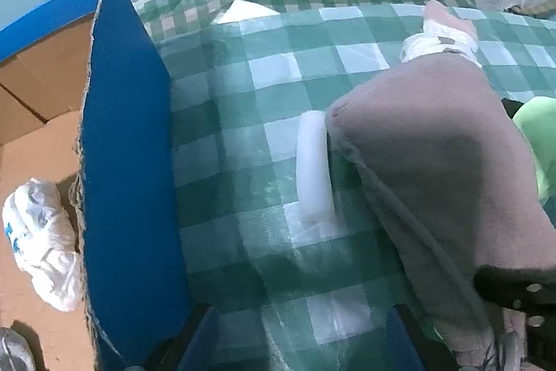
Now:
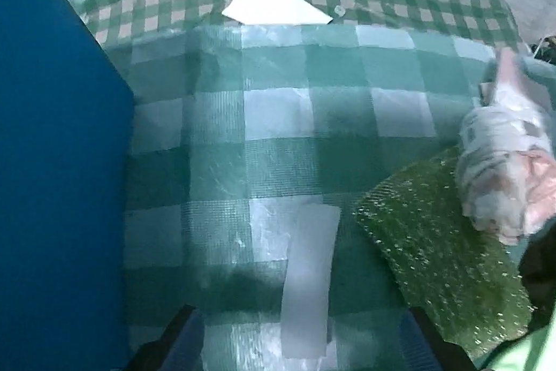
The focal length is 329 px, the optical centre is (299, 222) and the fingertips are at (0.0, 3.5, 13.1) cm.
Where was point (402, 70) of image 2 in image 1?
[356, 31]
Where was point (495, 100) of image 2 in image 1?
[422, 31]
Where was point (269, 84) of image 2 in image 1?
[265, 54]
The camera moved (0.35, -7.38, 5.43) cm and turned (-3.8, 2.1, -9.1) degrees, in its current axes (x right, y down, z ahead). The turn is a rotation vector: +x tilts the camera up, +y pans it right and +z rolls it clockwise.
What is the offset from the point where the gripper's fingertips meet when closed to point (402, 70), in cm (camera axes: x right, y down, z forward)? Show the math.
Same point in image 1: (356, 31)
Lens distortion: too large to triangulate
Estimated depth ≈ 17.2 cm
Right of the camera ≈ 6.0 cm
Down from the camera ≈ -8.9 cm
Offset = (right, down, depth) − fingertips = (6.0, -8.9, 17.2) − (0.0, 3.5, 13.1) = (6.0, -12.4, 4.1) cm
Between the fingers? no
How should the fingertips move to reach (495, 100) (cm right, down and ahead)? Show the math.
Same point in image 1: (422, 31)
Lens distortion: too large to triangulate
Estimated depth ≈ 14.4 cm
Right of the camera ≈ 10.4 cm
Down from the camera ≈ -6.5 cm
Offset = (right, down, depth) − fingertips = (10.4, -6.5, 14.4) − (0.0, 3.5, 13.1) = (10.4, -10.0, 1.3) cm
Between the fingers? no
